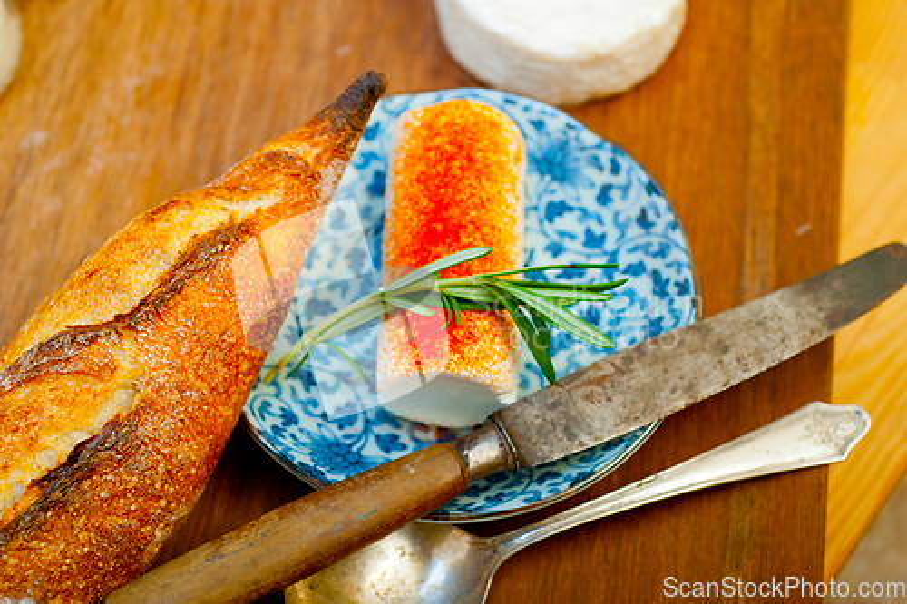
Please determine whether the wooden knife handle at (307, 534) is closer to the camera than the blue and white plate at (557, 231). (Y/N) Y
Please determine whether the spoon handle at (719, 468) is closer to the camera than the point at (39, 418). (Y/N) N
Please determine whether the point at (867, 40) is closer to the camera than the rosemary leaf at (546, 269). (Y/N) N
Please determine whether the point at (24, 38) is closer to the camera than the rosemary sprig at (468, 298). (Y/N) N
what is distance of the point at (60, 233) to the camera
(Unit: m) Round it. Use a full sentence. From the lens, the point at (60, 233) is about 0.30 meters away.
What is the true 3D distance from the rosemary leaf at (546, 269) to the point at (24, 38) (m)? Round it. Use a full sentence. distance from the rosemary leaf at (546, 269) to the point at (24, 38) is roughly 0.21 meters
